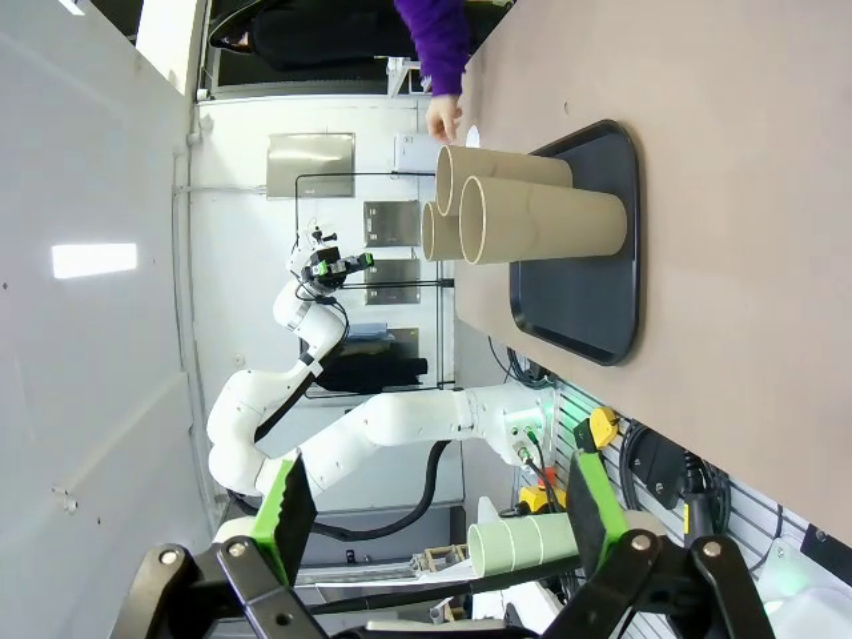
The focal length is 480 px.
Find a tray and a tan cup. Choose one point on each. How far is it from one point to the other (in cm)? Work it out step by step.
Tray: at (575, 302), depth ~ 57.7 cm
Tan cup: at (513, 220), depth ~ 42.4 cm
Difference across the image ~ 12.2 cm
Depth difference = 57.7 - 42.4 = 15.3 cm
Straight-line distance = sqrt(difference across the image**2 + depth difference**2) = sqrt(12.2**2 + 15.3**2) = 19.6 cm
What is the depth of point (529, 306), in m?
0.718
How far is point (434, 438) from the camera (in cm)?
97.4
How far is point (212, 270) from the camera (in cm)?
400.5
